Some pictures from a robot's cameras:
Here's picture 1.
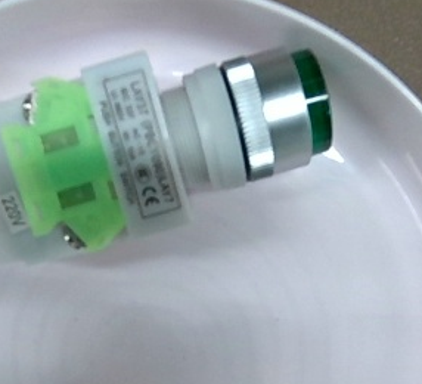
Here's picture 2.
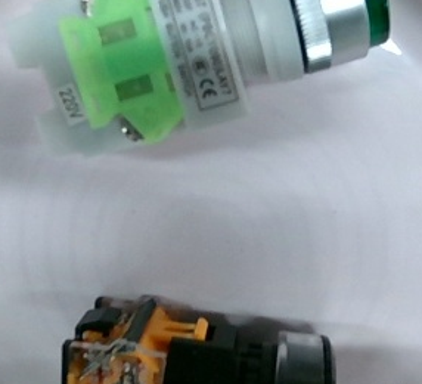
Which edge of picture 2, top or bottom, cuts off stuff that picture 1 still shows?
Top.
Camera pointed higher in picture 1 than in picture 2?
Yes.
